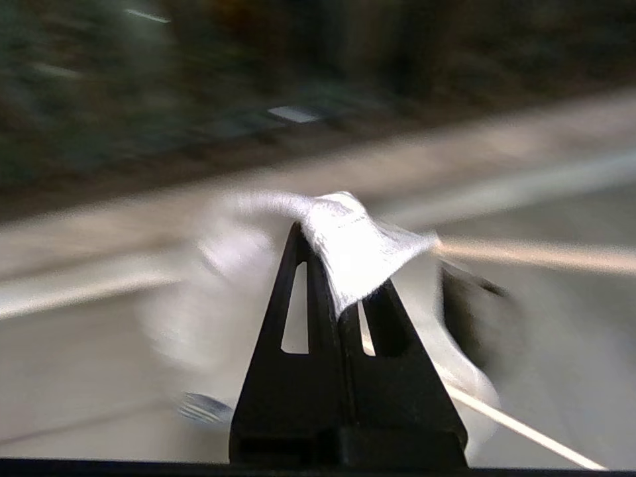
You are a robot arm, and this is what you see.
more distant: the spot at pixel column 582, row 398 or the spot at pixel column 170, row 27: The spot at pixel column 582, row 398.
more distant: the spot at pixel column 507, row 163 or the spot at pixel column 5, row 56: The spot at pixel column 507, row 163.
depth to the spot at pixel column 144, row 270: 90.7 cm.
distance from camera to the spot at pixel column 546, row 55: 80.2 cm.
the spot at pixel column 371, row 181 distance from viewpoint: 82.4 cm.
